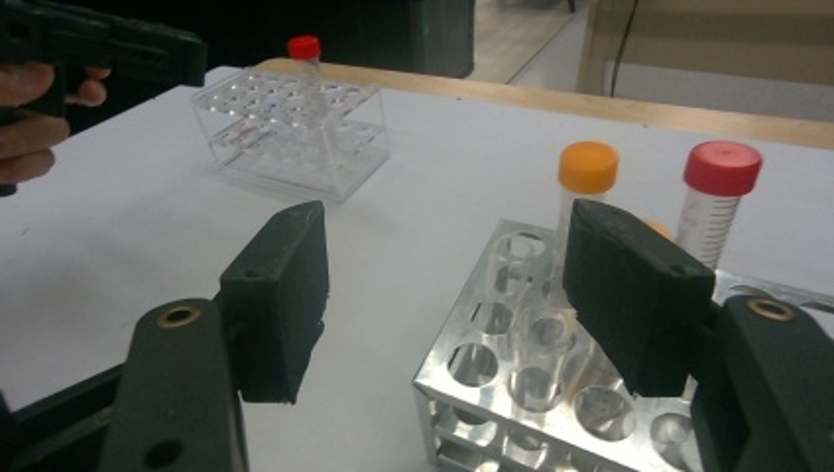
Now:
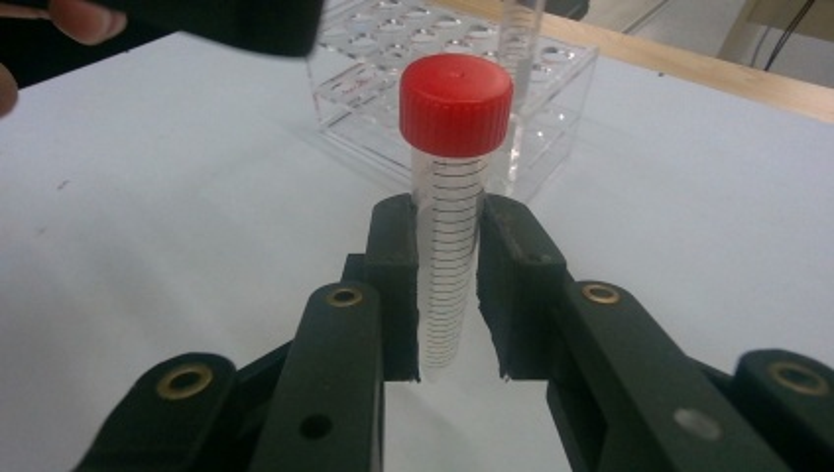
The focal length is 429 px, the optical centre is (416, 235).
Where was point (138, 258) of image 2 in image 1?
[91, 262]
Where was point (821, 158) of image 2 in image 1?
[547, 133]
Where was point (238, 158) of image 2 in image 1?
[160, 194]
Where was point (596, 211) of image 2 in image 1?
[403, 184]
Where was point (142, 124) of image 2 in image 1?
[83, 185]
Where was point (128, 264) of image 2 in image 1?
[84, 267]
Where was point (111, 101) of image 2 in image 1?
[55, 174]
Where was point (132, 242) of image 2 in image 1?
[85, 255]
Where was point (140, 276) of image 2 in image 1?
[93, 271]
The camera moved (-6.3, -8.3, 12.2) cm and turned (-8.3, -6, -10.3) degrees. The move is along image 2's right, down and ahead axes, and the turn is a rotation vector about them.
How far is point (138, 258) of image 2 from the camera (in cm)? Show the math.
Match in image 1: (91, 262)
Lens distortion: small
Corrected for the turn = (91, 262) rotated by (8.3, 6, 10.3) degrees = (159, 149)
Disparity in y = 149 − 258 = -109 px
Pixels from centre = 149 − 235 = -86 px
Depth = (focal length × move down − pixels from centre × move ahead) / disparity = (429 × (-8.3) − (-86) × 12.2) / (-109) = (-3560.7 − (-1049.2)) / (-109) = -2511.5 / (-109) = 23.0 cm
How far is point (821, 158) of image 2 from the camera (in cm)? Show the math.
Match in image 1: (547, 133)
Lens distortion: small
Corrected for the turn = (547, 133) rotated by (8.3, 6, 10.3) degrees = (629, 91)
Disparity in x = 629 − 821 = -192 px
Pixels from centre = 629 − 416 = 213 px
Depth = (focal length × move right − pixels from centre × move ahead) / disparity = (429 × (-6.3) − 213 × 12.2) / (-192) = (-2702.7 − 2598.6) / (-192) = -5301.3 / (-192) = 27.6 cm
